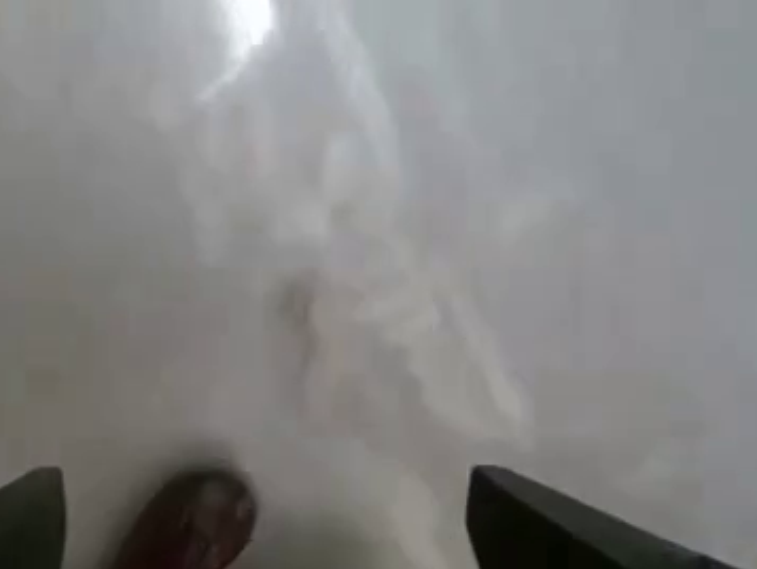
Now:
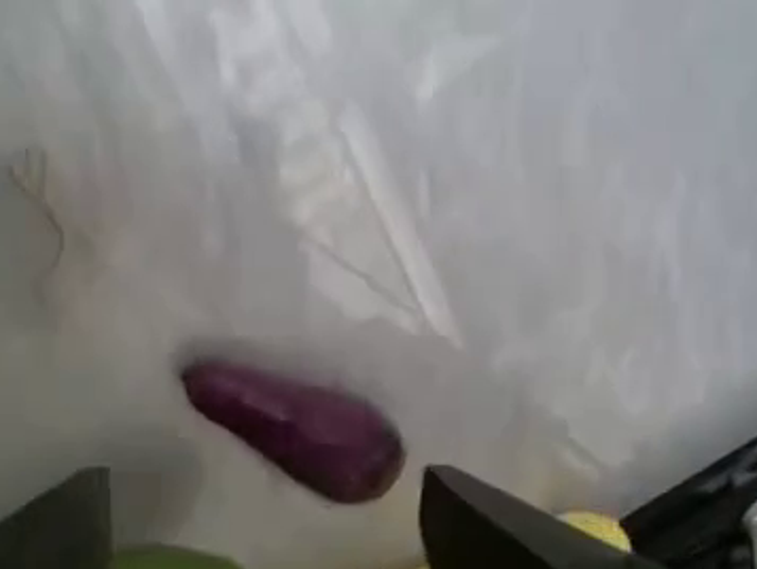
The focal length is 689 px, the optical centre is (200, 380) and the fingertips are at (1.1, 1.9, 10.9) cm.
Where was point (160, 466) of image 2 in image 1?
[336, 539]
